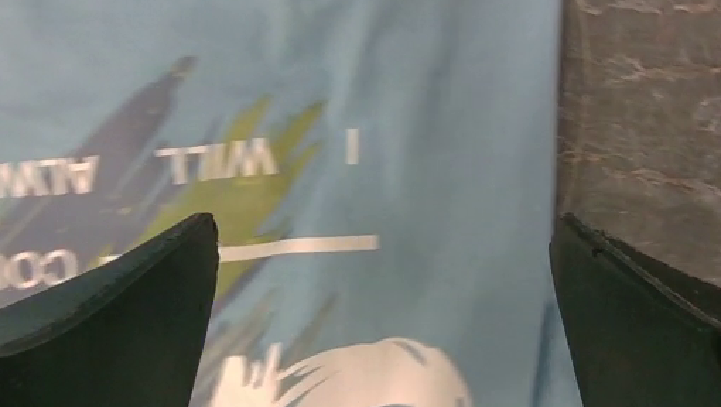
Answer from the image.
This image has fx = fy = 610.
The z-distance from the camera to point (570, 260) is 5.2 inches.
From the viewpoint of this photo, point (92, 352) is 3.5 inches away.
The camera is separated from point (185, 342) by 5.1 inches.
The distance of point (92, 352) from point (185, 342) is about 1.6 inches.
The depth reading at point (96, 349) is 3.6 inches.
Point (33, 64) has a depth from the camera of 8.2 inches.
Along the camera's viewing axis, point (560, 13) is 7.6 inches out.
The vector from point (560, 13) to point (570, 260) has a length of 3.9 inches.
